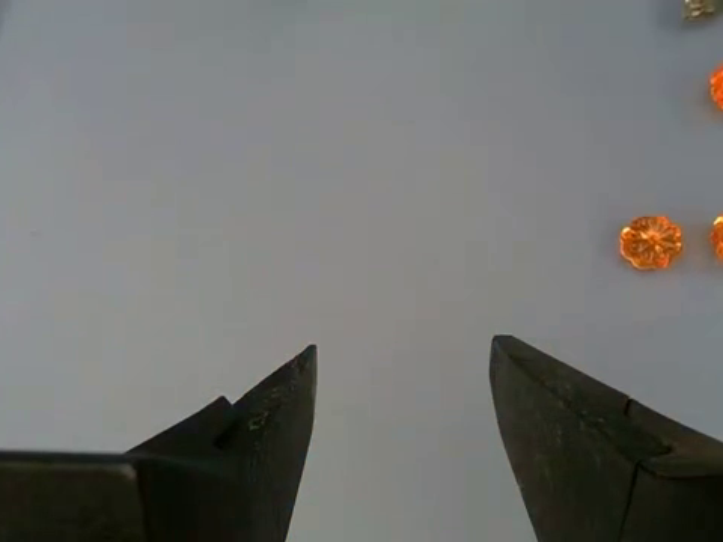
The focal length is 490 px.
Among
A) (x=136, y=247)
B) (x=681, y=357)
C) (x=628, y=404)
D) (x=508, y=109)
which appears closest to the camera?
(x=628, y=404)

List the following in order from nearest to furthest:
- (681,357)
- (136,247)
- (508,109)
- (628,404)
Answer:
1. (628,404)
2. (681,357)
3. (508,109)
4. (136,247)

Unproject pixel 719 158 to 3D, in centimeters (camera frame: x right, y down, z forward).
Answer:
(15.7, -4.9, 21.7)

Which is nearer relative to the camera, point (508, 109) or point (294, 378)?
point (294, 378)

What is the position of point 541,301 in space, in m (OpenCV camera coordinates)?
(0.080, 0.014, 0.218)

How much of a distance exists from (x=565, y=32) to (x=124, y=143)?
0.835 feet

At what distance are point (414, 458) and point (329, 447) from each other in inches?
1.55

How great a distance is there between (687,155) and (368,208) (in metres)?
0.146

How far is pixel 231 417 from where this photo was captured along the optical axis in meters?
0.068

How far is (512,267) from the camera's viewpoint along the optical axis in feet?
0.737

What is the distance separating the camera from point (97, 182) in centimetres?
28.9

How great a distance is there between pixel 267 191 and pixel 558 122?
0.493ft

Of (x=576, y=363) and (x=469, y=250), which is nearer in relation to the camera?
(x=576, y=363)

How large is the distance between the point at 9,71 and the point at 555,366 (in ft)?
1.311

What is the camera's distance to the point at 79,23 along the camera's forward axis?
0.326m

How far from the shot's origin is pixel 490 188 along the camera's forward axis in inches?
9.30

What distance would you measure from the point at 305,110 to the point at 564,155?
13.7cm

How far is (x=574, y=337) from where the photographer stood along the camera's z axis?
21.2 centimetres

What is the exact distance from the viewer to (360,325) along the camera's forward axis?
23.3 centimetres

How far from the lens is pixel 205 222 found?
0.872 feet

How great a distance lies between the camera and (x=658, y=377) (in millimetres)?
201

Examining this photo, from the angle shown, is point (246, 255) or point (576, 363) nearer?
point (576, 363)

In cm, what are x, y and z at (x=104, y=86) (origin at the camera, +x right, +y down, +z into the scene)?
(-16.5, -11.8, 30.7)
